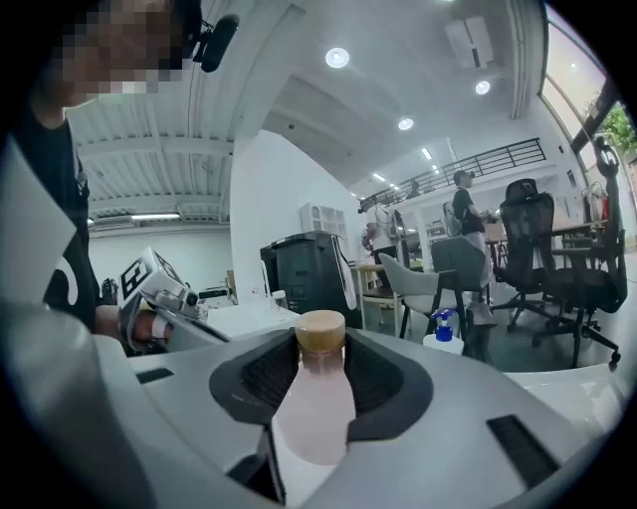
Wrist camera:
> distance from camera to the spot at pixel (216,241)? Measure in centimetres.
376.6 cm.
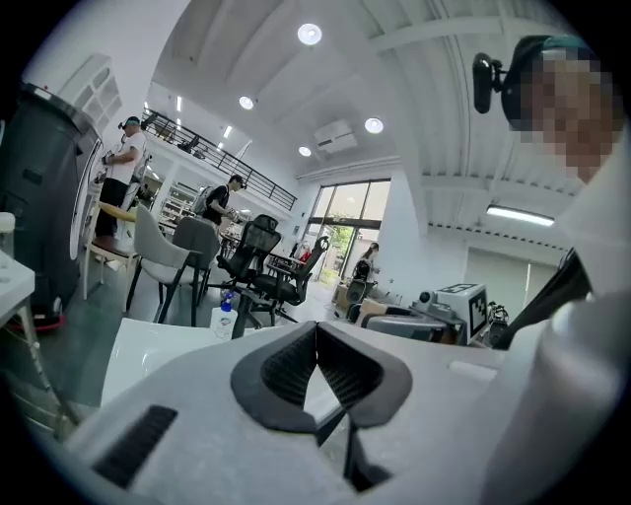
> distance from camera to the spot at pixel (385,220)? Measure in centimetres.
412.7 cm.
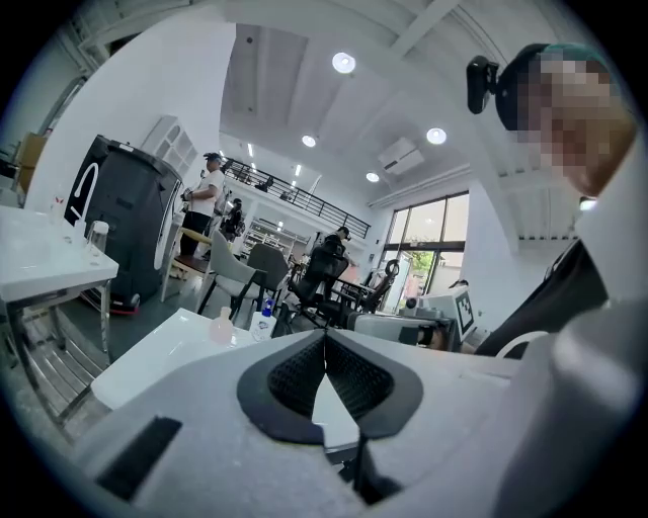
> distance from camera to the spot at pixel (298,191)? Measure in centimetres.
626.0 cm.
